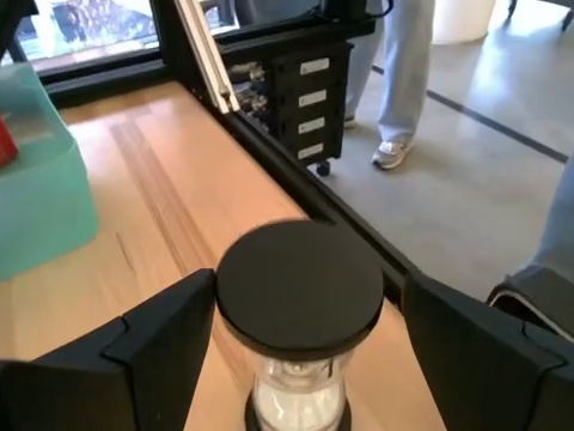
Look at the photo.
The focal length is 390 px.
The point at 492,218 is further than the point at 465,304 by how much? Answer in a sentence.
The additional distance from the camera to the point at 492,218, beyond the point at 465,304, is 4.7 feet.
From this vantage point, how far off is the point at 434,214? Answer in a sentence.
The point at 434,214 appears at a camera distance of 5.0 feet.
Range to the point at 396,235? Answer in a sentence.
The range from the camera to the point at 396,235 is 4.7 feet.
